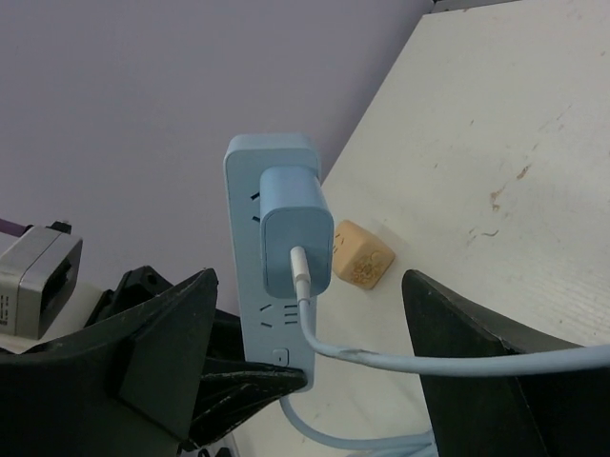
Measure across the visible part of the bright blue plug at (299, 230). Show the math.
Real size ≈ 2.7 cm
Edges: (260, 232), (333, 230)
Apparent size = sqrt((333 - 260)^2 + (232 - 230)^2) = 73 px
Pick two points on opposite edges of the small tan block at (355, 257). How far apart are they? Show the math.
Real size ≈ 6.2 cm
Edges: (342, 279), (371, 233)
Apparent size = sqrt((371 - 342)^2 + (279 - 233)^2) = 54 px
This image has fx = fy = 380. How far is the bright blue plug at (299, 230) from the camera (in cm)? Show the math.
Depth = focal length * real size / apparent size = 380 * 2.7 / 73 = 14.1 cm
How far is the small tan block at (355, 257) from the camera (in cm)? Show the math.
Depth = focal length * real size / apparent size = 380 * 6.2 / 54 = 43.6 cm
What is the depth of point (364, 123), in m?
0.598
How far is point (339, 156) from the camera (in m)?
0.616
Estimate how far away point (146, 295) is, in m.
0.235
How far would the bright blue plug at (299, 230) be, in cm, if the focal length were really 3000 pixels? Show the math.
Depth = focal length * real size / apparent size = 3000 * 2.7 / 73 = 111.0 cm
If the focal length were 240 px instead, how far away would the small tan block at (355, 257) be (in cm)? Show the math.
Depth = focal length * real size / apparent size = 240 * 6.2 / 54 = 27.6 cm
